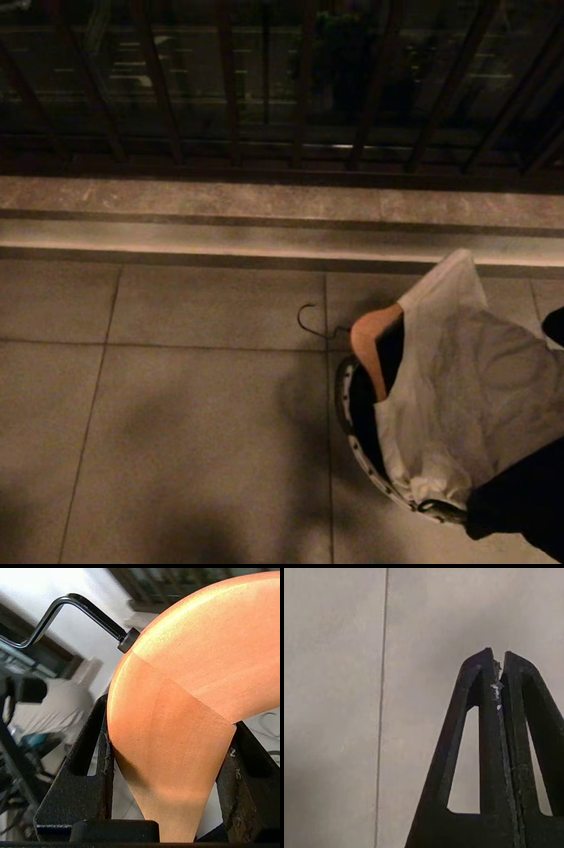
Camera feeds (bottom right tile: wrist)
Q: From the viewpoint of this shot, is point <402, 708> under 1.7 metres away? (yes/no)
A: Yes.
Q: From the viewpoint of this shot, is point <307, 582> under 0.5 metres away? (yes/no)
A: No.
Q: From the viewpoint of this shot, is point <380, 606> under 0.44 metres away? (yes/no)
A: No.
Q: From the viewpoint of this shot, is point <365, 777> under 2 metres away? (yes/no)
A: Yes.
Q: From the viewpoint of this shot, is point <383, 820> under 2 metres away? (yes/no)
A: Yes.
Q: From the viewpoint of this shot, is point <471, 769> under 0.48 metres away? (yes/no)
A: No.
